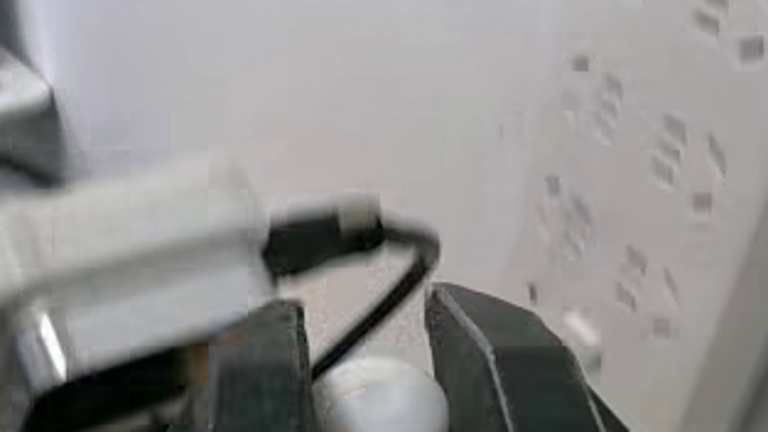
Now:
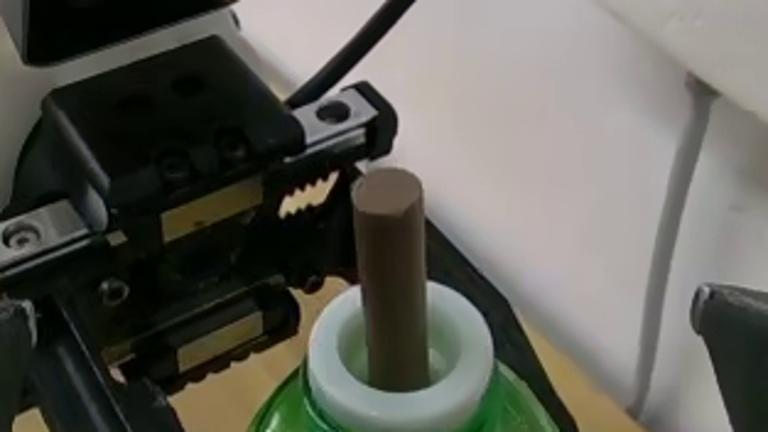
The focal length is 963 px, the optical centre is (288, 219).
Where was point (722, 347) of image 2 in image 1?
on the gripper
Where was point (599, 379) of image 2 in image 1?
out of view
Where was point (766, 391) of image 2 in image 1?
on the gripper
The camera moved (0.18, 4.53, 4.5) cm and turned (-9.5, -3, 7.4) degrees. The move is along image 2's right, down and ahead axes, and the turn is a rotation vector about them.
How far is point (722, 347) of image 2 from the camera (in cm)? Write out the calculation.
Match in image 1: it moves with the camera, so can't triangulate
Depth by eye ≈ 9.9 cm
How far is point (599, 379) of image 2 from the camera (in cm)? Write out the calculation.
Match in image 1: out of view, so can't triangulate
Depth by eye ≈ 42.2 cm
